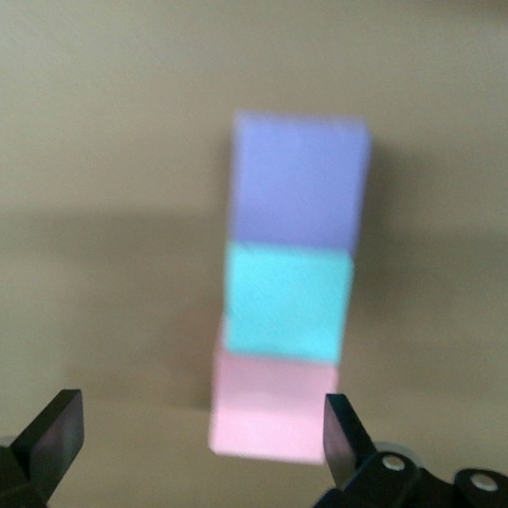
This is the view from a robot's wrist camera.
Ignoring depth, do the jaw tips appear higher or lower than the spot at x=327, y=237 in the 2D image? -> Lower
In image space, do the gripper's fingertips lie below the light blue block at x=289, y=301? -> Yes
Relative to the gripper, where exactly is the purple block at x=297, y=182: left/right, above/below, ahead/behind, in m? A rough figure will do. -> 0.04 m right; 0.09 m up; 0.04 m forward
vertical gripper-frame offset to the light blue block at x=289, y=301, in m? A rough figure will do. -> 0.04 m up
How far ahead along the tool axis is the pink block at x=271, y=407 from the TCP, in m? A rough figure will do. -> About 0.06 m
